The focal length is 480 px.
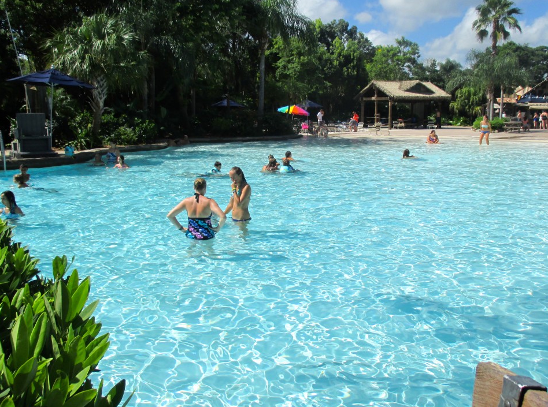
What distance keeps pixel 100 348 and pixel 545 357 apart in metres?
4.45

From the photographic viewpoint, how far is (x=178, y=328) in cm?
528

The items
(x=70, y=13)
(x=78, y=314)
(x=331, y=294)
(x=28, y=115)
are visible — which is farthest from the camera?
(x=70, y=13)

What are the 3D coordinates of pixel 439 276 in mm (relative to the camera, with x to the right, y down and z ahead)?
(2312, 1028, 6795)

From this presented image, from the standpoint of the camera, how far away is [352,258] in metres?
7.62

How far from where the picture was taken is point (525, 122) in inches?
1501

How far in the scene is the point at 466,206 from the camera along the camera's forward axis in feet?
37.3

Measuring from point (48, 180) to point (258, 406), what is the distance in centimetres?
1290

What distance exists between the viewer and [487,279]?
667cm

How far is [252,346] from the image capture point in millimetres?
4961

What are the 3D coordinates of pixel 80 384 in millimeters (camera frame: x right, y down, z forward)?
(-692, 650, 1746)

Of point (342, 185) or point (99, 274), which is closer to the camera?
point (99, 274)

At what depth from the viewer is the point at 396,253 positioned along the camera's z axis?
7.85 m

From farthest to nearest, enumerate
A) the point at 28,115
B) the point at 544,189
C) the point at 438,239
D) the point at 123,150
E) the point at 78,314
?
1. the point at 123,150
2. the point at 28,115
3. the point at 544,189
4. the point at 438,239
5. the point at 78,314

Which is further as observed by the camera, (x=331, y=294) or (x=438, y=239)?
(x=438, y=239)

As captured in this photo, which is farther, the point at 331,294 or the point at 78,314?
the point at 331,294

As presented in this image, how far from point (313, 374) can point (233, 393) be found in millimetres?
751

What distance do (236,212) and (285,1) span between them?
26191mm

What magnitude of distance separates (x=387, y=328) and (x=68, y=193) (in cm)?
1012

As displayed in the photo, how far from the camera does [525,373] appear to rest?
176 inches

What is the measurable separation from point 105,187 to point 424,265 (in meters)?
9.62

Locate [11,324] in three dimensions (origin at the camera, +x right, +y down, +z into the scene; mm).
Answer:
(-1171, 538, 2172)

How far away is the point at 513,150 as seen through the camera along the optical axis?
2471 cm
